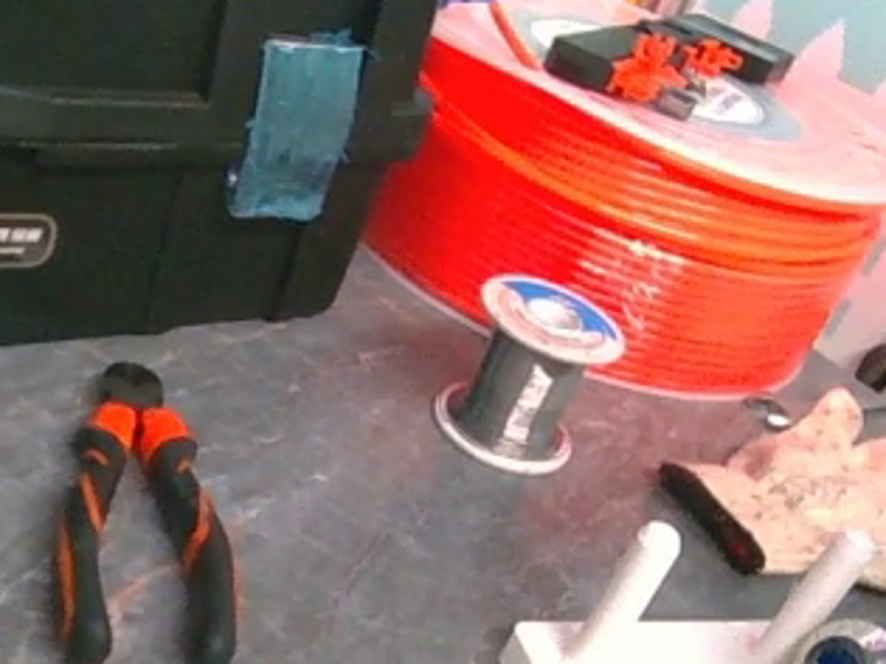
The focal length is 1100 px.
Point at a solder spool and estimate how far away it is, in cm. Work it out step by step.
Location: (502, 417)
Endpoints: (481, 461), (567, 290)
Size in the image = √((567 - 481)² + (461 - 290)²) = 191 px
Actual size ≈ 8.6 cm
Distance from the camera = focal length · actual size / size in the image = 1100 · 8.6 / 191 = 49.5 cm
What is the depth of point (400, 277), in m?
0.621
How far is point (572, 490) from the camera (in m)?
0.497
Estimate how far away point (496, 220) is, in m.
0.557
